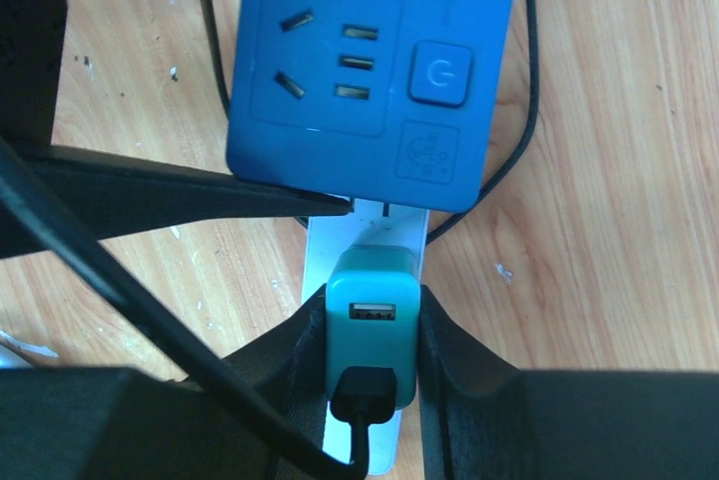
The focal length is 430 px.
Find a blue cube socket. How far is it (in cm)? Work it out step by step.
Position in the image: (366, 75)
Endpoints: (234, 80), (493, 107)
Apparent size = sqrt((493 - 234)**2 + (107 - 80)**2) = 260 px
True size ~ 5.8 cm
Depth = focal length * true size / apparent size = 430 * 5.8 / 260 = 9.6 cm
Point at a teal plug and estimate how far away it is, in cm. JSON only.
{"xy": [374, 282], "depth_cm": 11.5}
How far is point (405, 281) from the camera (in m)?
0.115
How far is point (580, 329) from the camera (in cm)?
18.6
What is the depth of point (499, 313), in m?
0.189
